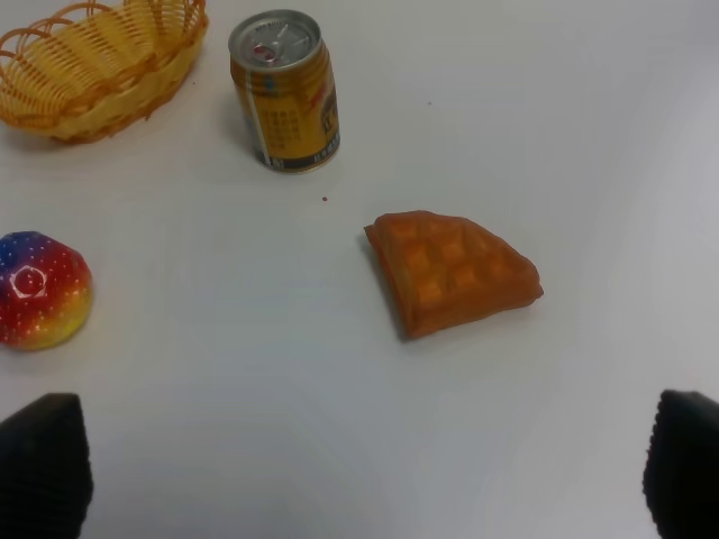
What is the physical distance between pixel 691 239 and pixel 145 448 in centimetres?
36.0

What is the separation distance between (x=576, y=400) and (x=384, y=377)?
0.108m

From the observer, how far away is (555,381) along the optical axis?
0.391 meters

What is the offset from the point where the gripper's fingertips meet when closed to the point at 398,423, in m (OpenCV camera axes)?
(0.018, 0.055, 0.260)

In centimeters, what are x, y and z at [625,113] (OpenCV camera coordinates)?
(20.0, -11.9, 52.5)

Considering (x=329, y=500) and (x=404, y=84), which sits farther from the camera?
(x=404, y=84)

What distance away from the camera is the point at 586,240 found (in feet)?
1.488

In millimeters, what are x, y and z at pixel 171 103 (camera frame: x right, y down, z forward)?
(-157, -137, 567)

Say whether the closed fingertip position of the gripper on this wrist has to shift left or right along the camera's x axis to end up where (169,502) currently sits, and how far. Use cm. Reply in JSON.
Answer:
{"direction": "left", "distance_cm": 10.3}

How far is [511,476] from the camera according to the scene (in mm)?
359

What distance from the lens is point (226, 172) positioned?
512mm

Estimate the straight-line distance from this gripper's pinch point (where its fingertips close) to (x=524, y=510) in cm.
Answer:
25.7

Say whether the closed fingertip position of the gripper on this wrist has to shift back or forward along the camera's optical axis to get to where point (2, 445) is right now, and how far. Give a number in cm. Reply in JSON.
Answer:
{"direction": "back", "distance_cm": 2.8}

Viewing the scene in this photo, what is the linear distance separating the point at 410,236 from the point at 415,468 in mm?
134

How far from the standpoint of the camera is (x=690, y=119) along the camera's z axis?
517 millimetres

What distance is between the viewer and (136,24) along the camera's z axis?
574mm

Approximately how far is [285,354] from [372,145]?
19.1 cm

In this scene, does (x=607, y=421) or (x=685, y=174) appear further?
(x=685, y=174)

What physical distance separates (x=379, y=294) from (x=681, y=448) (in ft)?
1.058

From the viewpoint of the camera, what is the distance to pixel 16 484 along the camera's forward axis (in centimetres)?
9.1

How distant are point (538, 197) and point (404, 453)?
212 millimetres

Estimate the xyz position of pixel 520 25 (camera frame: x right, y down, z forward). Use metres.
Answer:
(0.139, -0.215, 0.605)

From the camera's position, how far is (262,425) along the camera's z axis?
384 mm

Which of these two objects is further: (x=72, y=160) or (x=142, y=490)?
(x=72, y=160)

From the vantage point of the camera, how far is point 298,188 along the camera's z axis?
498 mm
